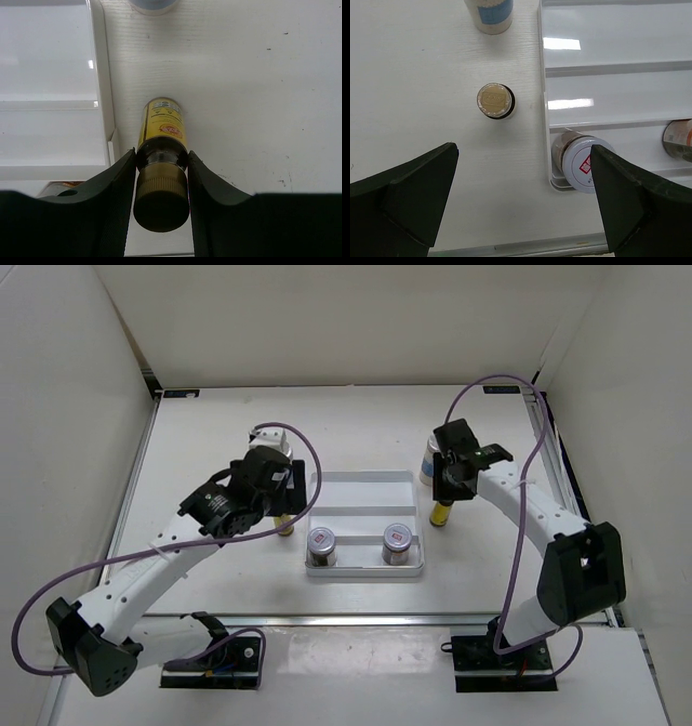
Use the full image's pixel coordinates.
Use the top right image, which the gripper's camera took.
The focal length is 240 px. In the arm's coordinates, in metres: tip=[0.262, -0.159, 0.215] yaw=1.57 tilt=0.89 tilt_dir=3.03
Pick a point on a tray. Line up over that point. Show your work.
Tray: pixel (626, 64)
Going straight down, the gripper lands at: (511, 132)
Error right in the picture ≈ 0.169 m
Error up in the picture ≈ 0.099 m
Picture right, in the arm's axes = (cos(yaw), sin(yaw)) = (cos(1.57), sin(1.57)) = (0.001, 1.000)
Picture up, in the arm's axes = (-sin(yaw), cos(yaw)) = (-1.000, 0.001)
Move = error right * picture right + error up * picture up = 0.169 * (0.001, 1.000) + 0.099 * (-1.000, 0.001) = (-0.099, 0.169) m
Goal = tip + move = (0.262, -0.159) + (-0.099, 0.169) = (0.163, 0.010) m
Distance to move = sqrt((-0.099)^2 + 0.169^2) = 0.196 m
Lined up to begin with (within 0.02 m)? 0.196 >= 0.02, so no
